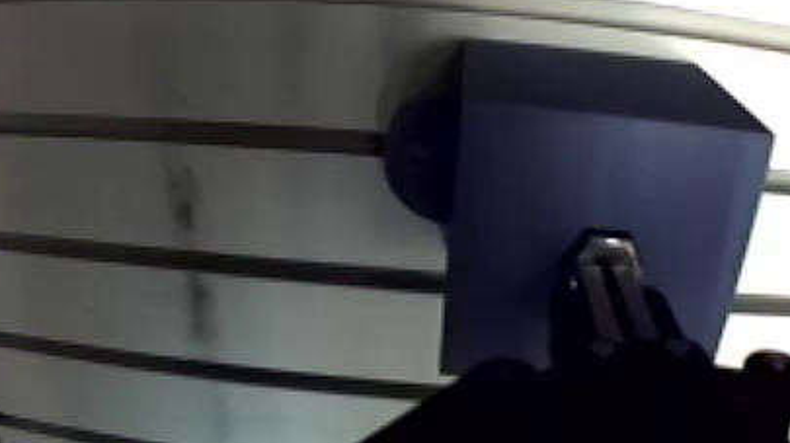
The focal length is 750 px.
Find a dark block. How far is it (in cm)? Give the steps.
Position in the image: (611, 143)
Endpoints: (453, 206), (752, 218)
Apparent span = √((752 − 453)² + (218 − 206)²) = 299 px
Physical span ≈ 7.3 cm
Distance from the camera = focal length × physical span / apparent span = 750 × 7.3 / 299 = 18.3 cm
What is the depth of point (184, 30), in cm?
22.4
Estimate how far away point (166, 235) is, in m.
0.256
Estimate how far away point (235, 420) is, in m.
0.294
